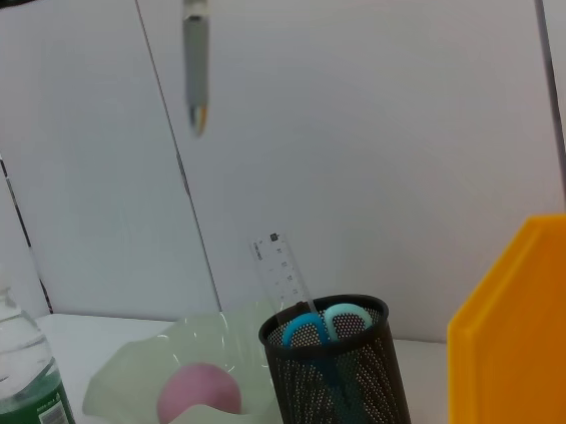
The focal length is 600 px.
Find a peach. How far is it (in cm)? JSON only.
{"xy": [197, 397], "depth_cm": 46.1}
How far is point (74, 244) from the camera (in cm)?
90.8
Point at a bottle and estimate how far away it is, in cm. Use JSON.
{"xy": [10, 382], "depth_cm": 42.4}
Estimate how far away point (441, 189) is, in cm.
50.3
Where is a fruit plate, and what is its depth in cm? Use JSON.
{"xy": [125, 407], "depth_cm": 50.1}
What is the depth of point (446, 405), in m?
0.449
